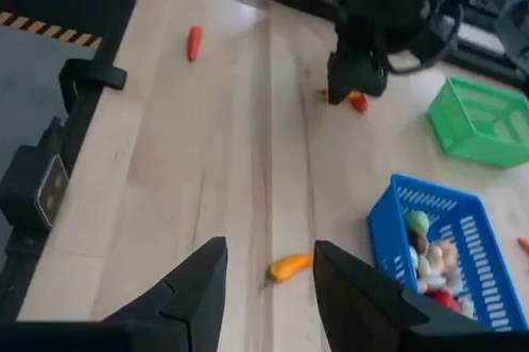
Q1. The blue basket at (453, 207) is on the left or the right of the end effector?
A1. right

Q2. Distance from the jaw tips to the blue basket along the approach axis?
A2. 24.4 cm

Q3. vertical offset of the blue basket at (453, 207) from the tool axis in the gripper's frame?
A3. 8.7 cm down

